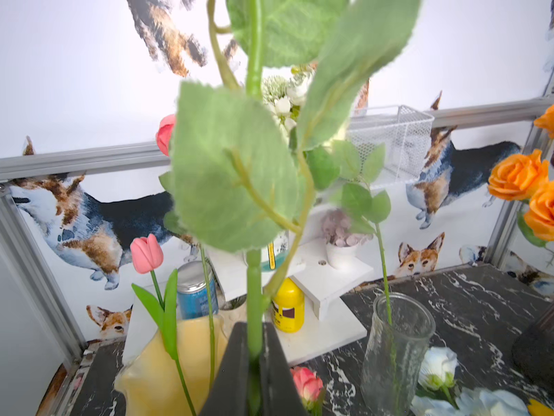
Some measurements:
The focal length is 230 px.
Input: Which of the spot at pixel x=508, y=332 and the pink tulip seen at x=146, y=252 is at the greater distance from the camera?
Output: spot at pixel x=508, y=332
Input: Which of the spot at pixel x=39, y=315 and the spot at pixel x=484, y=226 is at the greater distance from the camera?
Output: spot at pixel x=484, y=226
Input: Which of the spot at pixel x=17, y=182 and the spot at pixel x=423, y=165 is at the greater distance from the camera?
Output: spot at pixel x=423, y=165
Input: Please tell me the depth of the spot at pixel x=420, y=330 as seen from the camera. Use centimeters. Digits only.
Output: 37.1
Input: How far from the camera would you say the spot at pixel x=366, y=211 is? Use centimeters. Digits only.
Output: 34.6
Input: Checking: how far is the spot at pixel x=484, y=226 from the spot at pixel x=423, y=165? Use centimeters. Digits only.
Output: 32.1
